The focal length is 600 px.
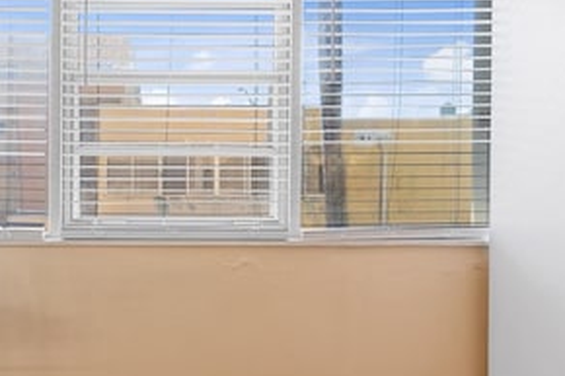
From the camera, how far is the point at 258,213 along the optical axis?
7.51 ft

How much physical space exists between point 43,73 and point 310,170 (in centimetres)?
107

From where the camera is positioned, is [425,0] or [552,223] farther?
[425,0]

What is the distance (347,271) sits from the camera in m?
2.27

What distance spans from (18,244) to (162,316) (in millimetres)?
581

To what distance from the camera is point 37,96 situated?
6.85 feet

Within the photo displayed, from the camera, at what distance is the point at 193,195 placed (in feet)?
7.31

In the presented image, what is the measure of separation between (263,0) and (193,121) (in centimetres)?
53

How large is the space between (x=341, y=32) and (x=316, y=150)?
1.51 feet

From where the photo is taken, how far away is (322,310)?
7.37 feet

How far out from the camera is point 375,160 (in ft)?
7.76

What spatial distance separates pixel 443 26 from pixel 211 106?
0.92 m

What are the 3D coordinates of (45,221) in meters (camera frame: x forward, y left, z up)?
(2.11, 0.88, -0.12)

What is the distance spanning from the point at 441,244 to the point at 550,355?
1.66ft

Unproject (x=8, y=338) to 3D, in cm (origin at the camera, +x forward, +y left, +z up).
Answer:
(199, 97, -54)

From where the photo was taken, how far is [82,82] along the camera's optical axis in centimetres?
213

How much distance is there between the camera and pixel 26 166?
2082 mm

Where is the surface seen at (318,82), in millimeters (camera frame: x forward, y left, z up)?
(2322, -121, 399)

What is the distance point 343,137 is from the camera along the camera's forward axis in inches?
92.5
